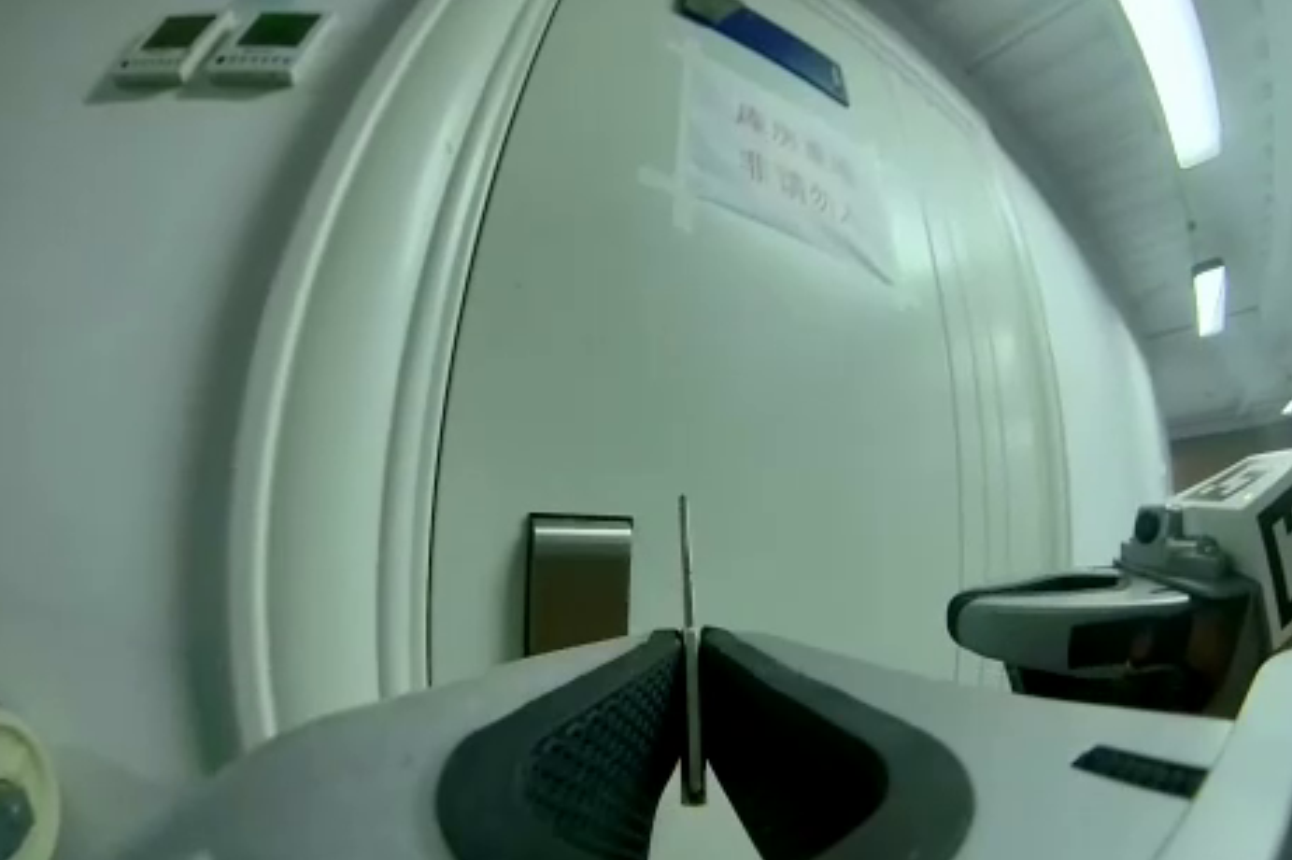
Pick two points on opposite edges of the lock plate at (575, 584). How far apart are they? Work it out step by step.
Actual span ≈ 6.7 cm
Edge pixels: (525, 584), (629, 584)
Apparent span = 629 − 525 = 104 px
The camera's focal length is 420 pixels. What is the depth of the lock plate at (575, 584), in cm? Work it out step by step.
Depth = focal length × actual span / apparent span = 420 × 6.7 / 104 = 27.1 cm
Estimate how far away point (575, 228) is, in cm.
30.3
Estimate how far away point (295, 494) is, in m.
0.180
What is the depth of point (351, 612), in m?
0.191
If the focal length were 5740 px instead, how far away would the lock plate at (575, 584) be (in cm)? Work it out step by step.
Depth = focal length × actual span / apparent span = 5740 × 6.7 / 104 = 369.8 cm
